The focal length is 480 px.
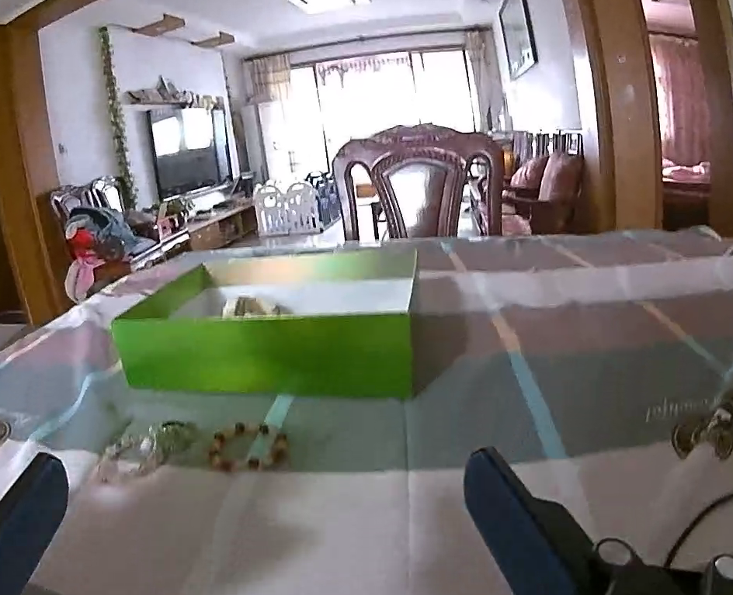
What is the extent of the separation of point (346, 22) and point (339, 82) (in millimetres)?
804

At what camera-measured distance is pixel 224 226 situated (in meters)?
4.605

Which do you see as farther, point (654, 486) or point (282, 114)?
point (282, 114)

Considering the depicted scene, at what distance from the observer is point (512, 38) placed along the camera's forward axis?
4074mm

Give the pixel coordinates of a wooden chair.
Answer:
(420, 187)

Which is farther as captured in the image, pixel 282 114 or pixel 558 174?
pixel 282 114

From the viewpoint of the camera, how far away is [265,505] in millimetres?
268

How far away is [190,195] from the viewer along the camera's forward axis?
4.552m

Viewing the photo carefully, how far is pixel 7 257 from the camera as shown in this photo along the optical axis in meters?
2.945

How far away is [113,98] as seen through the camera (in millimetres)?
3529

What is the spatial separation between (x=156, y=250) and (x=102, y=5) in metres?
2.164

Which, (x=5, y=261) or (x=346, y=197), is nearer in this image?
(x=346, y=197)

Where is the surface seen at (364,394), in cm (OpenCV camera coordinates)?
(-0.1, 7.8, 38.3)

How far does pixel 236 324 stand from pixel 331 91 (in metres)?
5.845

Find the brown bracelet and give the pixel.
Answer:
(249,444)

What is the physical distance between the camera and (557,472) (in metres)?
0.278

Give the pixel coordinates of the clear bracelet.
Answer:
[144,447]

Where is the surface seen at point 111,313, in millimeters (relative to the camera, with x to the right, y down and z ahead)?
(-380, 22, 646)

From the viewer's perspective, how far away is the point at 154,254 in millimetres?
3273

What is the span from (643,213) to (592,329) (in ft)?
6.682
